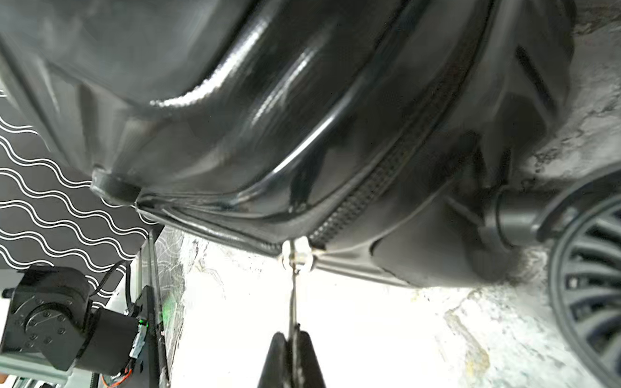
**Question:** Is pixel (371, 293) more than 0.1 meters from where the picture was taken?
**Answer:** yes

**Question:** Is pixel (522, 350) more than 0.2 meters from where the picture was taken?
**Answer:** no

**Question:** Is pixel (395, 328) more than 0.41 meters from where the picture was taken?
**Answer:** no

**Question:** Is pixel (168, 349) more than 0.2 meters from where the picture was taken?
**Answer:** yes

